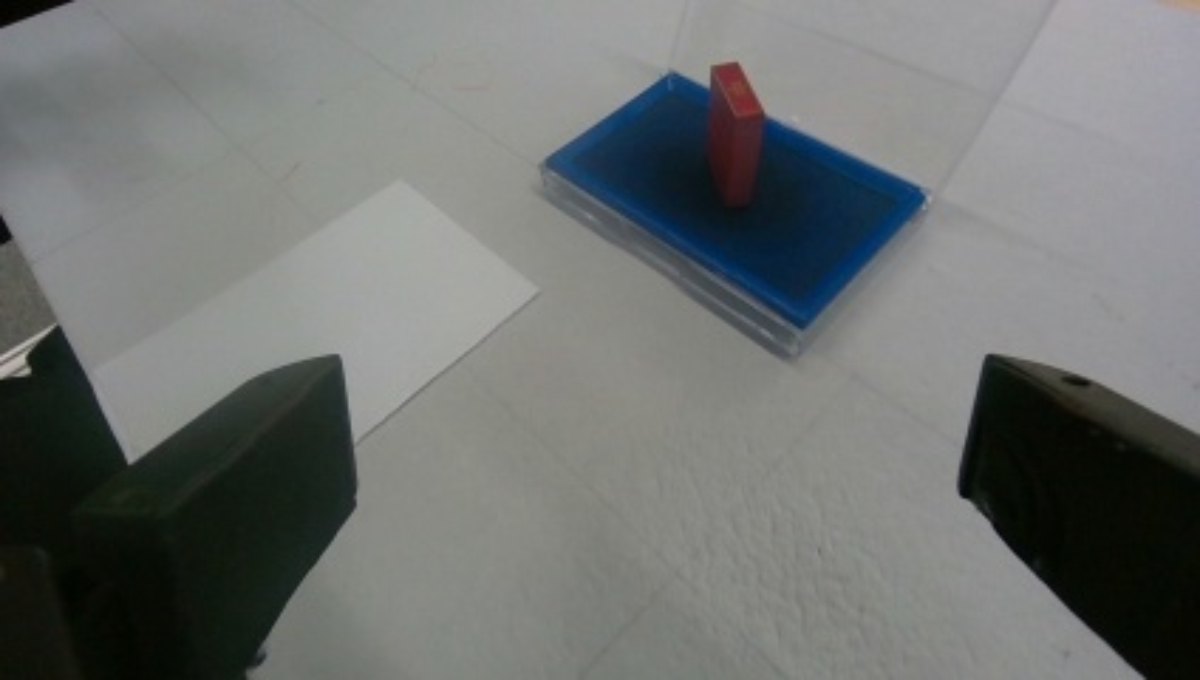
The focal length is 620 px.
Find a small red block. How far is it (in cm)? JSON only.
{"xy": [737, 134], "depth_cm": 21.3}
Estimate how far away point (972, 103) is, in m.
0.288
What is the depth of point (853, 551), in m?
0.181
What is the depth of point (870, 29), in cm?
32.9
